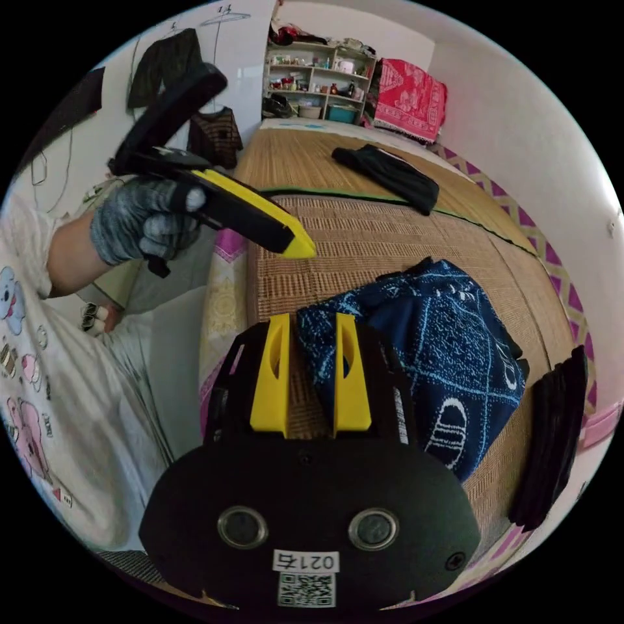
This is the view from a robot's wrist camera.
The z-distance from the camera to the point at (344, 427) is 6 centimetres.
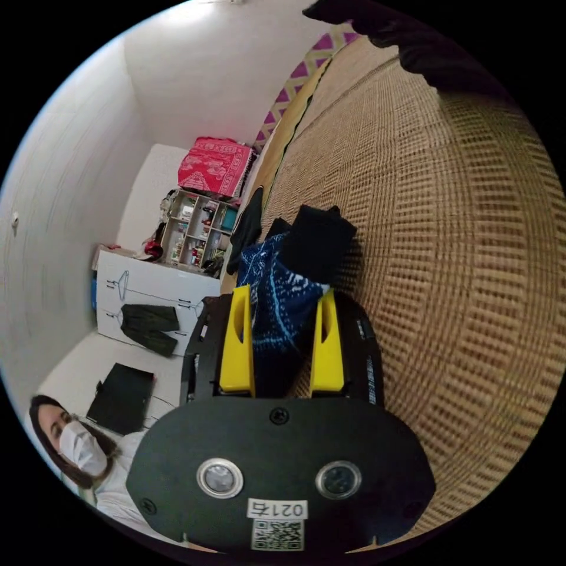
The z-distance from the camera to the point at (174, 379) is 182 centimetres.
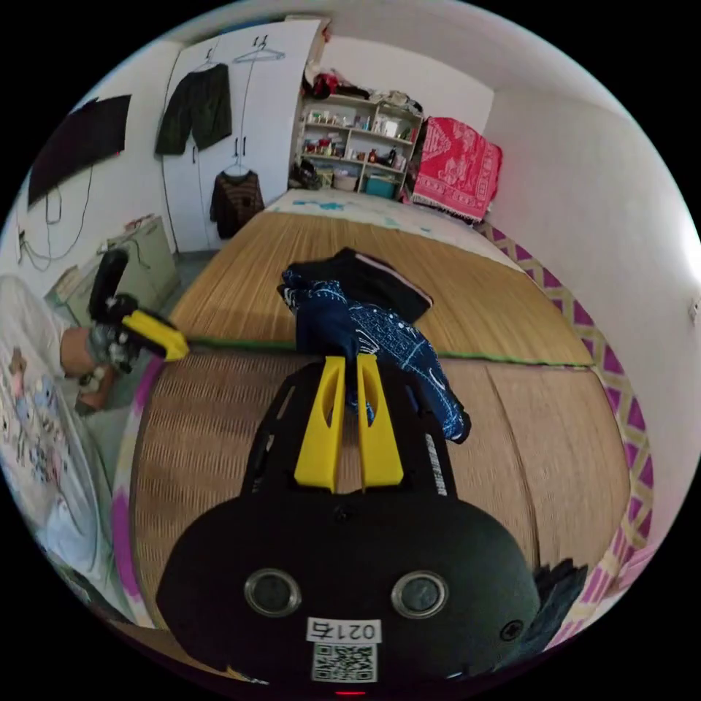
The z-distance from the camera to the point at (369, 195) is 192 centimetres.
